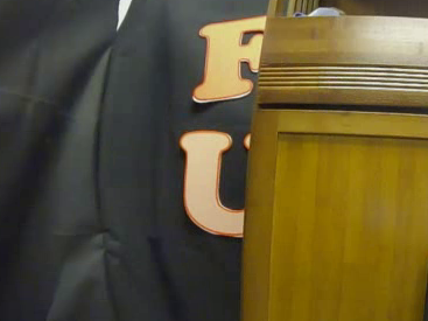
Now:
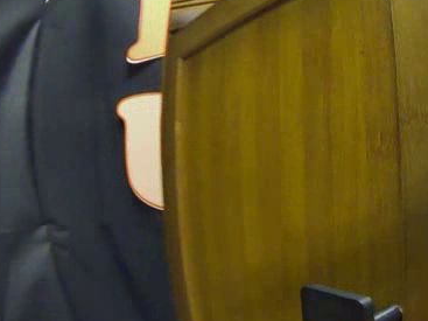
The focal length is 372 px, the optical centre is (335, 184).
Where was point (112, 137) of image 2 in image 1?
[172, 164]
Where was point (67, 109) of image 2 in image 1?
[132, 133]
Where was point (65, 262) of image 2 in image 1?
[115, 267]
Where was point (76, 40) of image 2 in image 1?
[143, 70]
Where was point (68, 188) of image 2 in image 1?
[126, 203]
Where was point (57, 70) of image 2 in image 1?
[125, 97]
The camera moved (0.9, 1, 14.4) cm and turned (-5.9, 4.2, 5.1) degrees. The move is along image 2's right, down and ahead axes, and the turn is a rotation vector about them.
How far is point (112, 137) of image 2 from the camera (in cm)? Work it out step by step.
In image 1: (172, 164)
Lens distortion: too large to triangulate
Depth by eye ≈ 80.7 cm
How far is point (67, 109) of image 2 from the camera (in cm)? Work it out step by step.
In image 1: (132, 133)
Lens distortion: too large to triangulate
Depth by eye ≈ 77.8 cm
